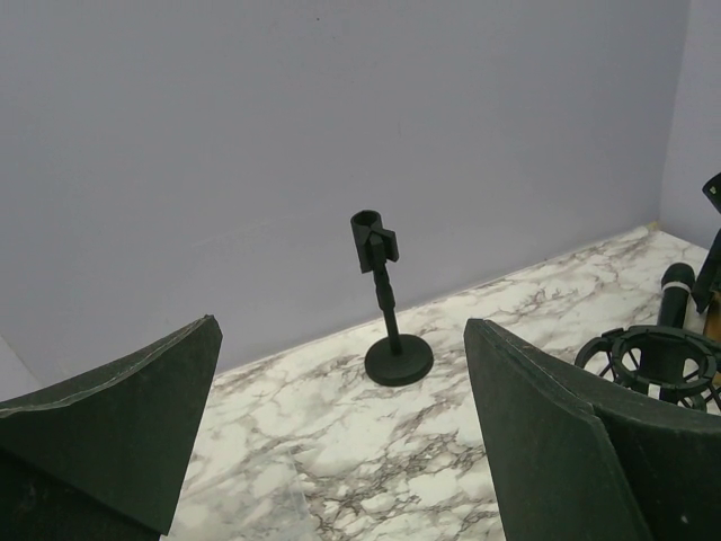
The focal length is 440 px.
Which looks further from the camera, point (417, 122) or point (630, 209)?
point (630, 209)

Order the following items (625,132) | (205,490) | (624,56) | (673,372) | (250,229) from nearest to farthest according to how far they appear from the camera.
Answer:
1. (673,372)
2. (205,490)
3. (250,229)
4. (624,56)
5. (625,132)

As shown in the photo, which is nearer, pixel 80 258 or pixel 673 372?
pixel 673 372

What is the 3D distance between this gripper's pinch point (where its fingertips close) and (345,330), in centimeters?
66.5

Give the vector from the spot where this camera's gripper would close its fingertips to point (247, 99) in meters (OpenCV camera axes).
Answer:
(-0.153, -0.261, 0.454)

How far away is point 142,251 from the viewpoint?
0.650 meters

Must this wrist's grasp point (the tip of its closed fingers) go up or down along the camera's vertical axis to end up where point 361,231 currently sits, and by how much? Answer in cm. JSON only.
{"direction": "up", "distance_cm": 7.8}

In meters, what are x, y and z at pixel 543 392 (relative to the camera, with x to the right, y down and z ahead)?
(0.035, 0.023, 0.085)

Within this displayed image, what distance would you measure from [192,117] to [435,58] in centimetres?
36.1

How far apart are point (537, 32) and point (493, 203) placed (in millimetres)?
276

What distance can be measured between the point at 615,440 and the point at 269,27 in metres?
0.640

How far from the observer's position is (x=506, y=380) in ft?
0.350

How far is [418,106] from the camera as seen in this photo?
677mm

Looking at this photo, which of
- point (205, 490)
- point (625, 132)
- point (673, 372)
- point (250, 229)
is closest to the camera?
point (673, 372)

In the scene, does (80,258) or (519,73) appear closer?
(80,258)

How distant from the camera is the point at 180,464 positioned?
120 mm

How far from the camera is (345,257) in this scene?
0.753 metres

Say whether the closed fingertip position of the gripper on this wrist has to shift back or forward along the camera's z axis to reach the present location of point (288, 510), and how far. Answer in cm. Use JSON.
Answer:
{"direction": "forward", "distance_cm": 37.2}

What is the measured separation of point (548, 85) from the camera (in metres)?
0.723

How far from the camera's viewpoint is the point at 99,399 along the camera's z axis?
8.4 centimetres

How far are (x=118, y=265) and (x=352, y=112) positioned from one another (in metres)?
0.413

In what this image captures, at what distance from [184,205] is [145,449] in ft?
1.954

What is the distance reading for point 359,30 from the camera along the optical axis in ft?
1.989

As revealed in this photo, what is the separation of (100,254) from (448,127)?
0.562 m

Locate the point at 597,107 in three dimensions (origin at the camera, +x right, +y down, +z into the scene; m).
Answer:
(0.412, -0.296, 0.769)

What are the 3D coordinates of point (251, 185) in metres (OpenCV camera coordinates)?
(-0.166, -0.135, 0.655)

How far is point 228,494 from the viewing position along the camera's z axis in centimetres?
55.7
